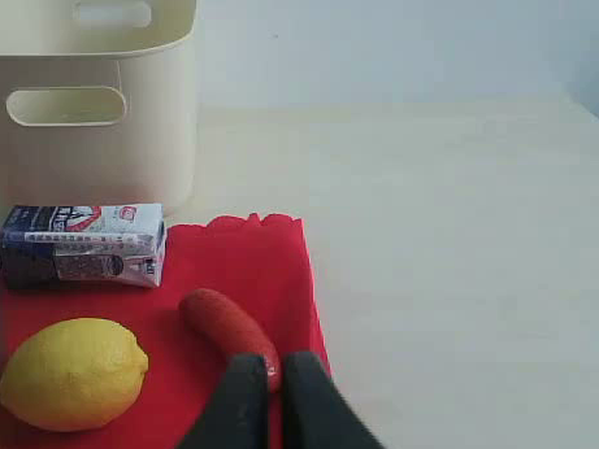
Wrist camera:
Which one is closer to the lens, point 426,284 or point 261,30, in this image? Point 426,284, it seems.
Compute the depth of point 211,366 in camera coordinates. It's about 0.373 m away.
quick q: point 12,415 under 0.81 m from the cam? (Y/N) Y.
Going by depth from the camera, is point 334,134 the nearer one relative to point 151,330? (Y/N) N.
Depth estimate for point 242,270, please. Close to 0.439 m.
